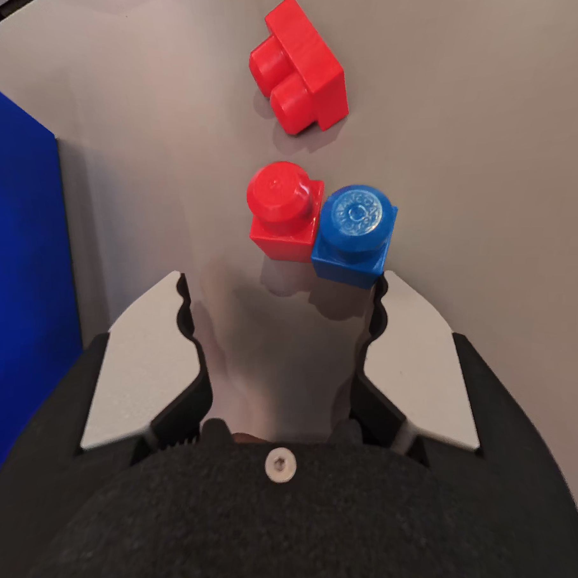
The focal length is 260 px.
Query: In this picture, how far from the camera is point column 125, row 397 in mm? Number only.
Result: 65
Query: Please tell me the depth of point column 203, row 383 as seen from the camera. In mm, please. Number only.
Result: 71
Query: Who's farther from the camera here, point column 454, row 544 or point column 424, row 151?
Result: point column 424, row 151
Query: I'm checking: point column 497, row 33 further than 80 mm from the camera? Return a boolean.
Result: True
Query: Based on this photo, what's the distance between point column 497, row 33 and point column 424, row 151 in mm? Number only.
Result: 82
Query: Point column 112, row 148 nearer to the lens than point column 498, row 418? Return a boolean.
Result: False
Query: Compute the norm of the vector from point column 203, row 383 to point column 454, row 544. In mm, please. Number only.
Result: 60
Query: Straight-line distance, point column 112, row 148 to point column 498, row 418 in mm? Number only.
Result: 269
